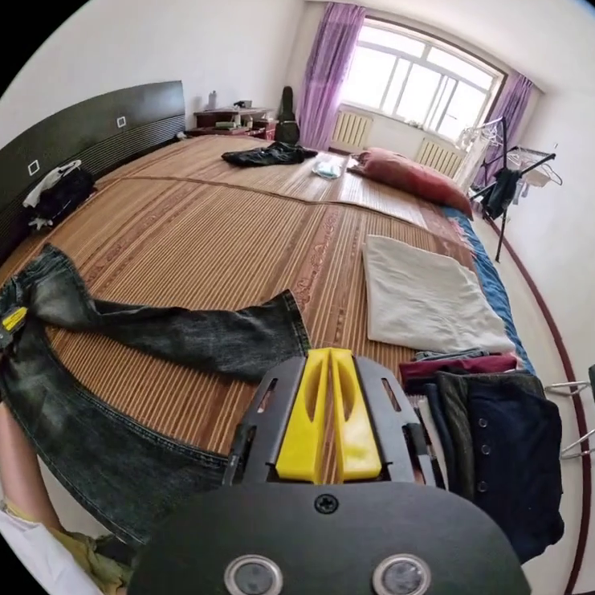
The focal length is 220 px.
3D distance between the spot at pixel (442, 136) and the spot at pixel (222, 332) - 180.0 inches
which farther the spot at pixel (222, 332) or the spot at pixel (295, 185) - the spot at pixel (295, 185)
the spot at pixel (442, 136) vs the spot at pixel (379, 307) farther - the spot at pixel (442, 136)
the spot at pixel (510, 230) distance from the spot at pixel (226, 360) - 167.0 inches
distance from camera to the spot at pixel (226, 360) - 16.0 inches
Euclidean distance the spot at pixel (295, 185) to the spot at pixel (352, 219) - 14.7 inches
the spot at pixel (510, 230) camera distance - 98.1 inches
